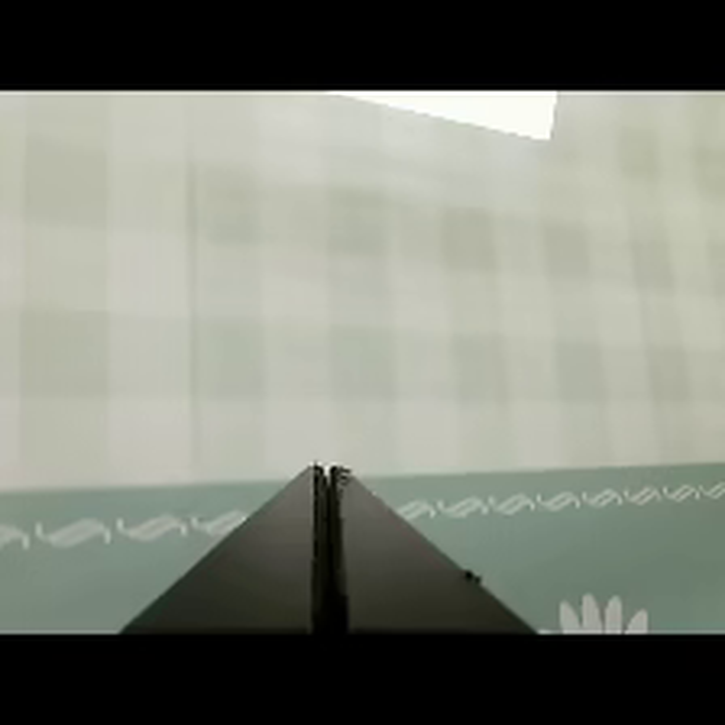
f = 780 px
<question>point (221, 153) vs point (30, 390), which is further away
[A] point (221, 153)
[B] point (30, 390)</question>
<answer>[A]</answer>
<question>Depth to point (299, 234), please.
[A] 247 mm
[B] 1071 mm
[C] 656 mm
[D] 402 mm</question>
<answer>[D]</answer>
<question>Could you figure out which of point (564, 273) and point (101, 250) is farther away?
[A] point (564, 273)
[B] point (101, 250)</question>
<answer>[A]</answer>
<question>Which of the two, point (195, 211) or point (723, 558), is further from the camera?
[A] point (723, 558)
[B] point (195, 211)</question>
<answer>[A]</answer>
